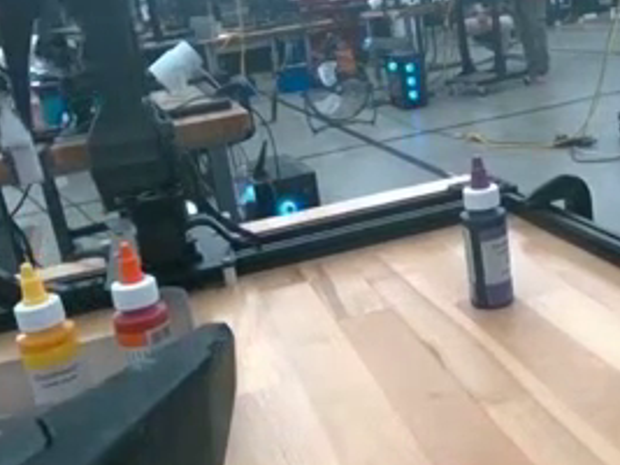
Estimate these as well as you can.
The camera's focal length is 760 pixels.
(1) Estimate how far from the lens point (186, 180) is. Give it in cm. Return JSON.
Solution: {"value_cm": 75.5}
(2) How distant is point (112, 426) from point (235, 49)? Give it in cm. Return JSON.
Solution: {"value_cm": 450.7}
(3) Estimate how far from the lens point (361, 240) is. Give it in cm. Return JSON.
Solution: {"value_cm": 79.4}
